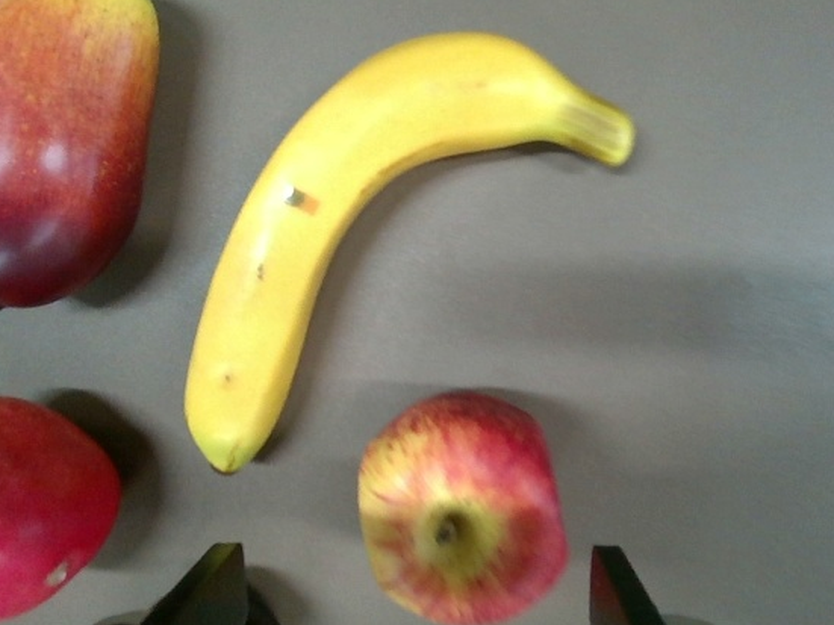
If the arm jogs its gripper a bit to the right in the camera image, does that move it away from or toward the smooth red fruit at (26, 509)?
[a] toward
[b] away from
[b]
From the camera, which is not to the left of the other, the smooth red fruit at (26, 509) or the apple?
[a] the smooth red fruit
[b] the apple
[b]
